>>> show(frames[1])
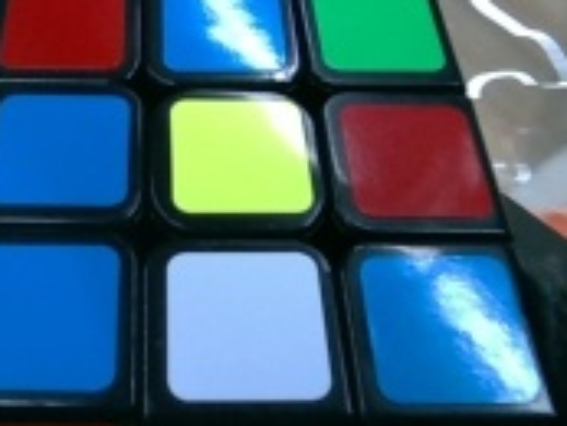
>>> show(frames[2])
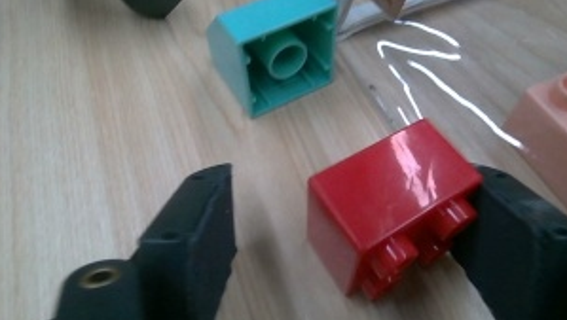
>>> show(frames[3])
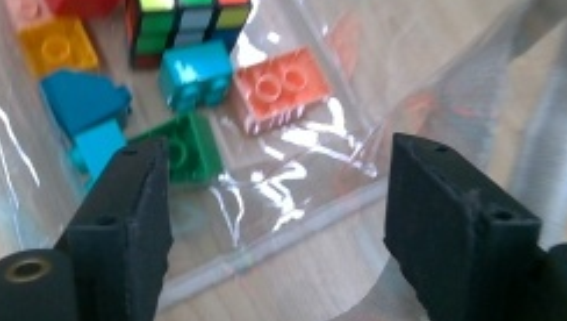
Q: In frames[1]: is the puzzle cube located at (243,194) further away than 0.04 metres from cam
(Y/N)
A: Y
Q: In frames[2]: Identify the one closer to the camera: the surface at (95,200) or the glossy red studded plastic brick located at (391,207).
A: the glossy red studded plastic brick located at (391,207)
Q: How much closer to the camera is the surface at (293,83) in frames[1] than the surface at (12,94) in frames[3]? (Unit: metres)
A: 0.167 metres
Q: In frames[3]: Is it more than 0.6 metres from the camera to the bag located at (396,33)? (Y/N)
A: N
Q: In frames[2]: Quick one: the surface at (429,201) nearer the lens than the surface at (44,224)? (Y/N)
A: Y
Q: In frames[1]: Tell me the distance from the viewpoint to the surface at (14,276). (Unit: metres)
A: 0.063 metres
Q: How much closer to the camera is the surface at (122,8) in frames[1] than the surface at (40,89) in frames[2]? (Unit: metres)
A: 0.064 metres
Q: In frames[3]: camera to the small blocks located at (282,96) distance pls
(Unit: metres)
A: 0.266 metres
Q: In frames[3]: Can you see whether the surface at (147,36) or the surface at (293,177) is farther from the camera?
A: the surface at (293,177)
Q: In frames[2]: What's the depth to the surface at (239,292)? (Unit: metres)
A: 0.103 metres
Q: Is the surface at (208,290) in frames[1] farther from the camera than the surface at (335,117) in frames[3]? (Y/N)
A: N
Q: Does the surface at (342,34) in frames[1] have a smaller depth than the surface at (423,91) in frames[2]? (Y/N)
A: Y
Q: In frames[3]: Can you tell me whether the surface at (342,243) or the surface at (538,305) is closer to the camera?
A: the surface at (538,305)
